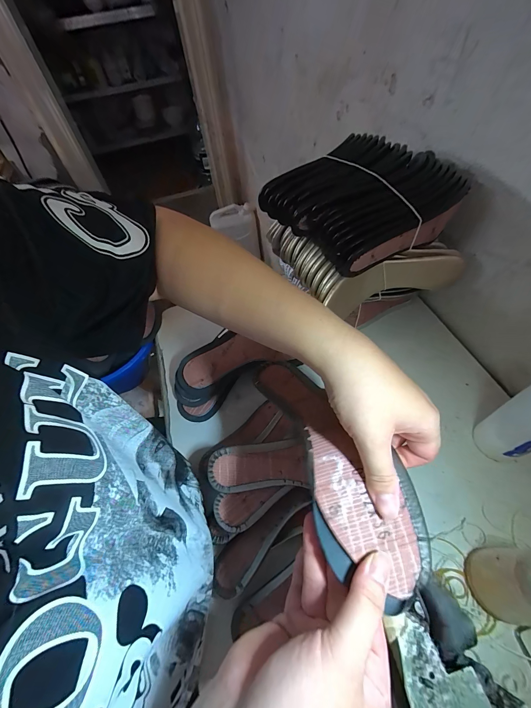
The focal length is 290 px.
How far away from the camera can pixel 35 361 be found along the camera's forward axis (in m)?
0.208

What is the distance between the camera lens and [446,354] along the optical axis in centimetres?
48.6

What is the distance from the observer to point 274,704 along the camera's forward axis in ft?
0.449

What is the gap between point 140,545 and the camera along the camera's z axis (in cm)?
23.3

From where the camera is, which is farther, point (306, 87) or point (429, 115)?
point (306, 87)

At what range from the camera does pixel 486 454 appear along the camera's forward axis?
39.1cm

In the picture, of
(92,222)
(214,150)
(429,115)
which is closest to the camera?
(92,222)

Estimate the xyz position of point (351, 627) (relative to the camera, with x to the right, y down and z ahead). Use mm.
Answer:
(47, 151, 157)

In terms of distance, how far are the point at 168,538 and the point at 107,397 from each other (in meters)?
0.142

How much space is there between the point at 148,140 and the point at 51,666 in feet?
8.875

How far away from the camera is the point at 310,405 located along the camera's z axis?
0.901 ft

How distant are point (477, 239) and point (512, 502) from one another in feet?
1.166

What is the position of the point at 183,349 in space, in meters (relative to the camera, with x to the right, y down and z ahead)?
(-0.161, -0.010, 0.559)

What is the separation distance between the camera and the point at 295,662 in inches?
5.81

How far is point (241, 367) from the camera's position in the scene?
47.4 cm

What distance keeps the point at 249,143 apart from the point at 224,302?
142.7 cm

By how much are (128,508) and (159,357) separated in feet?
1.186

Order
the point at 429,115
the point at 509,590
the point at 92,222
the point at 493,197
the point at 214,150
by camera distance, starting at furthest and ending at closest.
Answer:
the point at 214,150 > the point at 429,115 > the point at 493,197 > the point at 509,590 > the point at 92,222

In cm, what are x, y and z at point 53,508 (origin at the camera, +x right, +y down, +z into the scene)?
(-12.6, 9.1, 16.9)

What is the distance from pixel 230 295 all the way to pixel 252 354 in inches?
9.48

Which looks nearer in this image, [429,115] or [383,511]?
[383,511]

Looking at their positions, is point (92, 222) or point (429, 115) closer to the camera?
point (92, 222)

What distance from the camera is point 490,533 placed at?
0.343 metres
